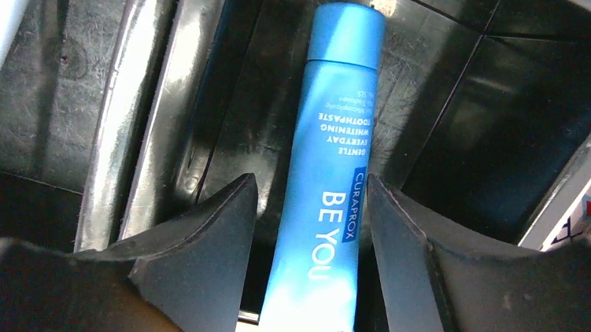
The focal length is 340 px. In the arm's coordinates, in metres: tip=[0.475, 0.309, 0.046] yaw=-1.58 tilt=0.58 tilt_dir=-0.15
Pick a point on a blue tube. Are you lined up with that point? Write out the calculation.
Blue tube: at (310, 294)
Going straight down, the gripper lands at: (301, 182)
Error right in the image ≈ 0.001 m
Error up in the image ≈ -0.038 m
Image right, in the arm's axes = (cos(yaw), sin(yaw)) = (cos(-1.58), sin(-1.58)) = (-0.009, -1.000)
Image up, in the arm's axes = (-sin(yaw), cos(yaw)) = (1.000, -0.009)
Move = error right × image right + error up × image up = 0.001 × (-0.009, -1.000) + (-0.038) × (1.000, -0.009) = (-0.038, -0.001) m
New position = tip + move = (0.475, 0.309) + (-0.038, -0.001) = (0.437, 0.308) m
Length of the move = √((-0.038)² + (-0.001)²) = 0.038 m
Lined up (within 0.02 m)? 0.038 ≥ 0.02, so no
